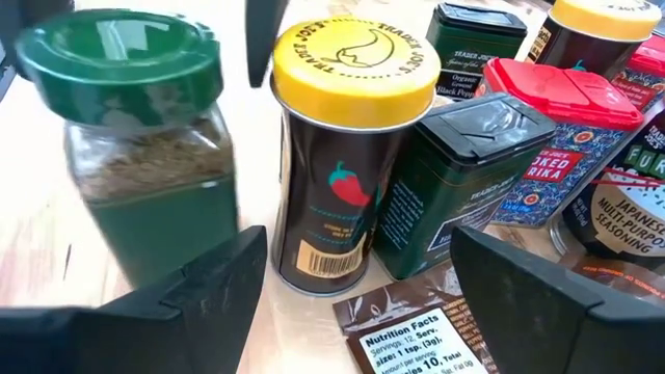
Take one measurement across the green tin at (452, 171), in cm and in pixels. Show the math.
Actual size ≈ 9.4 cm
Opposite edges: (384, 265), (509, 95)
Size in pixels = √((509 - 384)² + (265 - 95)²) = 211 px
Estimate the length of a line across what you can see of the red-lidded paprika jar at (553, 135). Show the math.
Actual size ≈ 8.7 cm
Opposite edges: (539, 225), (565, 69)
Size in pixels = √((565 - 539)² + (225 - 69)²) = 158 px
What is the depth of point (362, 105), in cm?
8.7
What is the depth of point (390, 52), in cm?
9.7
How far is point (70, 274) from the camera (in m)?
0.15
